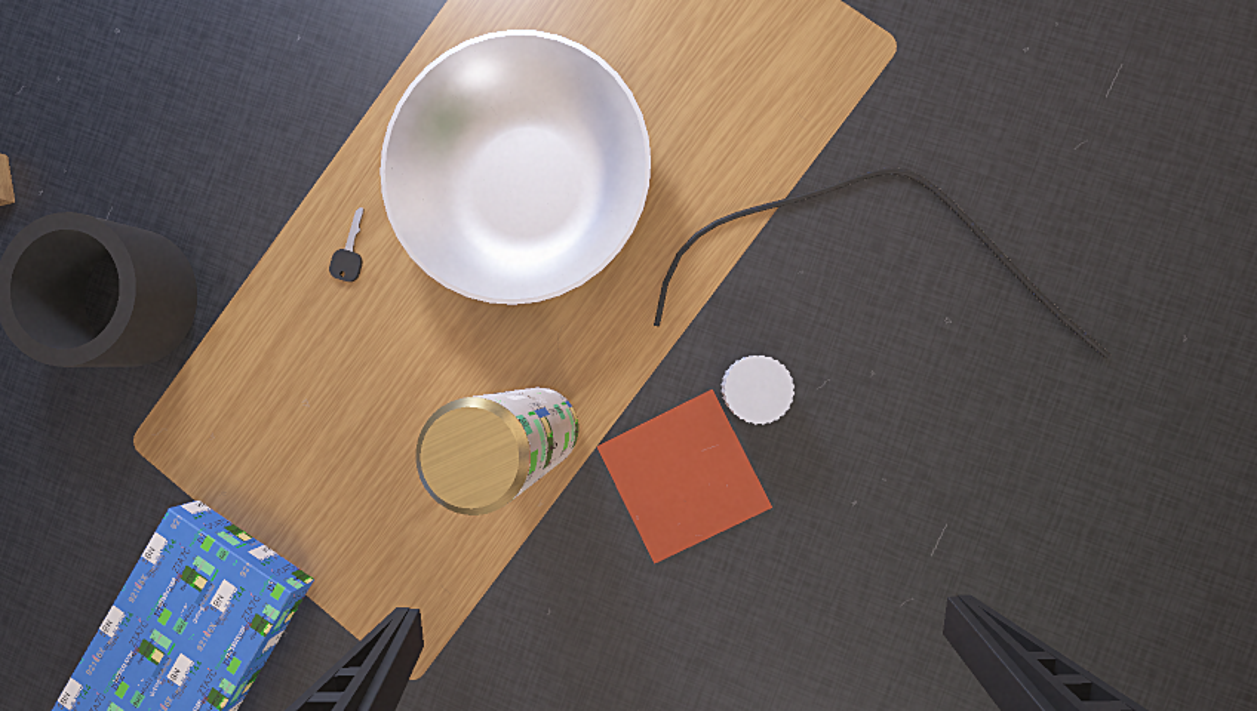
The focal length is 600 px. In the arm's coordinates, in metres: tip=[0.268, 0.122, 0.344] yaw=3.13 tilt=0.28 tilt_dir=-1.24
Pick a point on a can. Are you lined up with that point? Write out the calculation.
Can: pixel (494, 448)
Where the gripper would land: (683, 436)
Offset right in the picture: about -0.083 m
Offset up in the picture: about 0.011 m
Picture right, in the arm's axes = (cos(yaw), sin(yaw)) = (cos(3.13), sin(3.13)) = (-1.000, 0.012)
Picture up, in the arm's axes = (-sin(yaw), cos(yaw)) = (-0.012, -1.000)
Move = offset right * picture right + offset up * picture up = -0.083 * (-1.000, 0.012) + 0.011 * (-0.012, -1.000) = (0.083, -0.012) m
New position = tip + move = (0.268, 0.122) + (0.083, -0.012) = (0.351, 0.110) m
Distance to move = sqrt(0.083^2 + (-0.012)^2) = 0.084 m
Lined up (within 0.02 m)? 0.084 >= 0.02, so no
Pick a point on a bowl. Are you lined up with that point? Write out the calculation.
Bowl: pixel (515, 166)
Where the gripper would land: (683, 436)
Offset right in the picture: about -0.107 m
Offset up in the picture: about 0.181 m
Picture right, in the arm's axes = (cos(yaw), sin(yaw)) = (cos(3.13), sin(3.13)) = (-1.000, 0.012)
Picture up, in the arm's axes = (-sin(yaw), cos(yaw)) = (-0.012, -1.000)
Move = offset right * picture right + offset up * picture up = -0.107 * (-1.000, 0.012) + 0.181 * (-0.012, -1.000) = (0.105, -0.182) m
New position = tip + move = (0.268, 0.122) + (0.105, -0.182) = (0.373, -0.060) m
Distance to move = sqrt(0.105^2 + (-0.182)^2) = 0.210 m
Lined up (within 0.02 m)? 0.210 >= 0.02, so no
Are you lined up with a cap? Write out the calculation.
Cap: pixel (758, 388)
Where the gripper would land: (683, 436)
Offset right in the picture: about 0.045 m
Offset up in the picture: about 0.031 m
Picture right, in the arm's axes = (cos(yaw), sin(yaw)) = (cos(3.13), sin(3.13)) = (-1.000, 0.012)
Picture up, in the arm's axes = (-sin(yaw), cos(yaw)) = (-0.012, -1.000)
Move = offset right * picture right + offset up * picture up = 0.045 * (-1.000, 0.012) + 0.031 * (-0.012, -1.000) = (-0.045, -0.030) m
New position = tip + move = (0.268, 0.122) + (-0.045, -0.030) = (0.223, 0.092) m
Distance to move = sqrt((-0.045)^2 + (-0.030)^2) = 0.054 m
Lined up (within 0.02 m)? 0.054 >= 0.02, so no
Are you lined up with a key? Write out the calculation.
Key: pixel (349, 255)
Where the gripper would land: (683, 436)
Offset right in the picture: about -0.224 m
Offset up in the picture: about 0.125 m
Picture right, in the arm's axes = (cos(yaw), sin(yaw)) = (cos(3.13), sin(3.13)) = (-1.000, 0.012)
Picture up, in the arm's axes = (-sin(yaw), cos(yaw)) = (-0.012, -1.000)
Move = offset right * picture right + offset up * picture up = -0.224 * (-1.000, 0.012) + 0.125 * (-0.012, -1.000) = (0.223, -0.128) m
New position = tip + move = (0.268, 0.122) + (0.223, -0.128) = (0.491, -0.006) m
Distance to move = sqrt(0.223^2 + (-0.128)^2) = 0.257 m
Lined up (within 0.02 m)? 0.257 >= 0.02, so no
